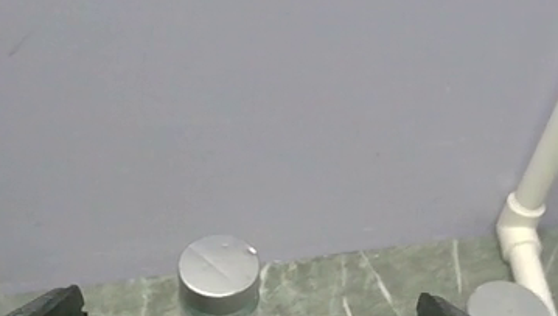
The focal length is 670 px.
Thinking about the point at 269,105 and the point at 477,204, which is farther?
the point at 477,204

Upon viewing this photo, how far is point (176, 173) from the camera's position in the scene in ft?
1.674

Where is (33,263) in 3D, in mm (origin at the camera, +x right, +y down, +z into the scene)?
(-196, 85, 529)

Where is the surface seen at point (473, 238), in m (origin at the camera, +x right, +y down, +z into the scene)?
(0.181, 0.076, 0.624)

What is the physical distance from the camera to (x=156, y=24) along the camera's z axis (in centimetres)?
43.5

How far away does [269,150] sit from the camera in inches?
20.33

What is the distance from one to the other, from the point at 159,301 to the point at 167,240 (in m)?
0.050

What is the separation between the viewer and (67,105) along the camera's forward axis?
0.456m

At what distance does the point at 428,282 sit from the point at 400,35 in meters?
0.223

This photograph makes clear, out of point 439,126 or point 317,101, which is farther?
point 439,126

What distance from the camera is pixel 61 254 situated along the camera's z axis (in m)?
0.529

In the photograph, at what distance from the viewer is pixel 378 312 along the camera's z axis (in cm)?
55.1

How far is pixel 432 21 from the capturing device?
47.8 centimetres

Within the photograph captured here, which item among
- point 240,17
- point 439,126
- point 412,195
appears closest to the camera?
point 240,17

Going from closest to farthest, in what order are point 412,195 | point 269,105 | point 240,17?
1. point 240,17
2. point 269,105
3. point 412,195

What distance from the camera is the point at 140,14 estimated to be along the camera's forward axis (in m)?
0.428

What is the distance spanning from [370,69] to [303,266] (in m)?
0.187

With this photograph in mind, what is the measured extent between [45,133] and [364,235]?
0.931 ft

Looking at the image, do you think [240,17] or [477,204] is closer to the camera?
[240,17]

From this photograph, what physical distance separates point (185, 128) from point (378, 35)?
150 mm

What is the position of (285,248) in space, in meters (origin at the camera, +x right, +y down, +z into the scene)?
(0.005, 0.079, 0.582)

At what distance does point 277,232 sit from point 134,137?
154 mm

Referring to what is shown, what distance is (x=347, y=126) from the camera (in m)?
0.519
